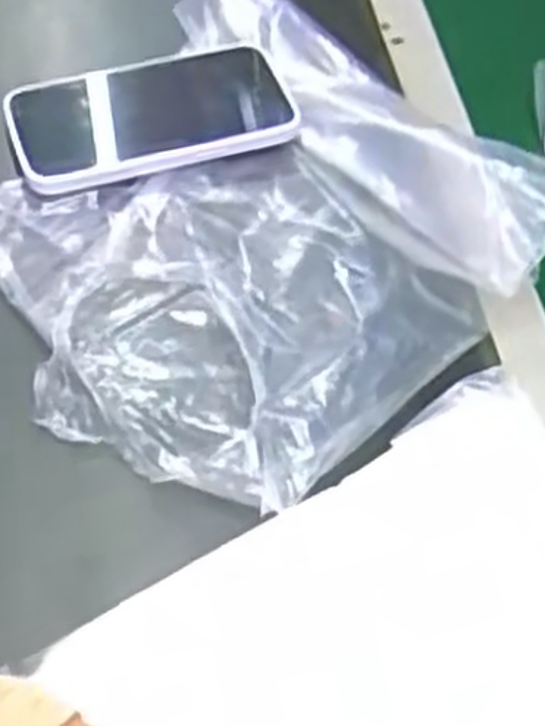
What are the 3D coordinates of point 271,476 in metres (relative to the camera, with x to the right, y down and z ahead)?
(-0.001, 0.049, 0.458)

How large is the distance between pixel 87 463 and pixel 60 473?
0.01m

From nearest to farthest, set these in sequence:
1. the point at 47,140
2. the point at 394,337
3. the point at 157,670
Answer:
the point at 157,670 → the point at 394,337 → the point at 47,140

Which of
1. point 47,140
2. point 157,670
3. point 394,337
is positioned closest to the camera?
point 157,670

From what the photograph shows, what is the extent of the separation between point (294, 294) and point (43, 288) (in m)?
0.12

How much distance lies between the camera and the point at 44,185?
1.796ft

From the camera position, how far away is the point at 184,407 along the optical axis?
19.60 inches

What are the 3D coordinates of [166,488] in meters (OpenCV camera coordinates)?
(-0.046, 0.055, 0.465)

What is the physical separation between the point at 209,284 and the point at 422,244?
0.11 meters

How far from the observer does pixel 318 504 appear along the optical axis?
46.2 centimetres

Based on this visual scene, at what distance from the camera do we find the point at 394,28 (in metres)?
0.65

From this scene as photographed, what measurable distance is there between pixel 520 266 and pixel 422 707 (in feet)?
0.69

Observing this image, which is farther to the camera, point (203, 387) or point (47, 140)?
point (47, 140)

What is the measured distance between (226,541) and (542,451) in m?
0.14

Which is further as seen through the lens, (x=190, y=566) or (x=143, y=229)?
(x=143, y=229)

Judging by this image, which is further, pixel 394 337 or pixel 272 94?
pixel 272 94

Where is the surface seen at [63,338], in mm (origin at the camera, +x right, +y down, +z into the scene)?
(-97, -11, 494)

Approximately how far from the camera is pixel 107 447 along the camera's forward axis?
0.48m

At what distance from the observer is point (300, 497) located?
460mm

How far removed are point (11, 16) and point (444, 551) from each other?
0.40 m

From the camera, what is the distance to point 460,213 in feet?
1.76

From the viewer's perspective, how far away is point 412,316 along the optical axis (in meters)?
0.51

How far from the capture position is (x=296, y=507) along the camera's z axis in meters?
0.46
